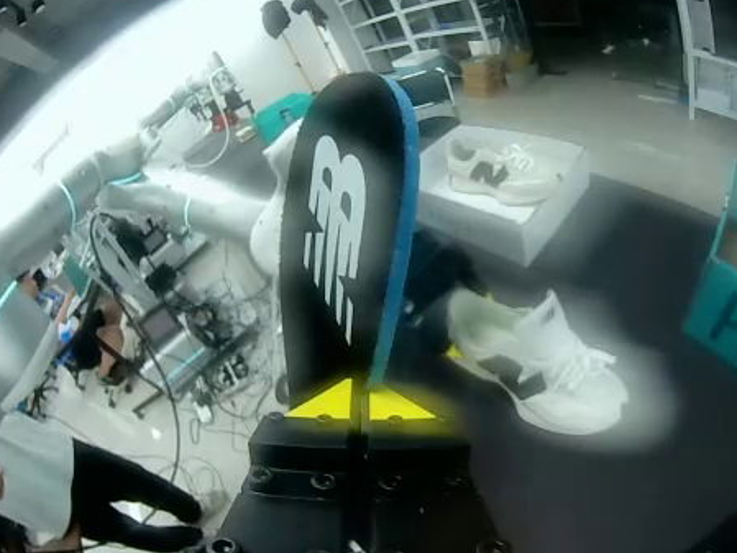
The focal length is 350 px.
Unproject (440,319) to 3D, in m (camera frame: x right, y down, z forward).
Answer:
(0.099, 0.060, 0.471)

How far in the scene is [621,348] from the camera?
1.326 feet

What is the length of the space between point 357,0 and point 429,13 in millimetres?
1393

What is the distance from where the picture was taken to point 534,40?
2684 millimetres

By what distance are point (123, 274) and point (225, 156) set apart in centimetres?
107.2

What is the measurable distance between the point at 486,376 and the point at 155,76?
444.4 cm

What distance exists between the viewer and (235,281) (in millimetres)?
2475

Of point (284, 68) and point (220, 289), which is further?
point (284, 68)

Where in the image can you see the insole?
(335, 253)

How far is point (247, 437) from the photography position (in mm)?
1492

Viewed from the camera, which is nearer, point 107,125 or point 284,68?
point 107,125

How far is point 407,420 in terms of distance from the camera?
0.09 meters

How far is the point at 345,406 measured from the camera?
0.10 m

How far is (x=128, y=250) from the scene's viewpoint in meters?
3.14

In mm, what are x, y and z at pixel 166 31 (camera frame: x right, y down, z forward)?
(-2433, -2876, 2848)

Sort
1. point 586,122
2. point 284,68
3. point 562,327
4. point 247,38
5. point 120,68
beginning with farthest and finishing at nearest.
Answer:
point 284,68 > point 247,38 > point 120,68 > point 586,122 > point 562,327

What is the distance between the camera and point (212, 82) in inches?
51.40

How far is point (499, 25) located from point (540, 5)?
6.744ft
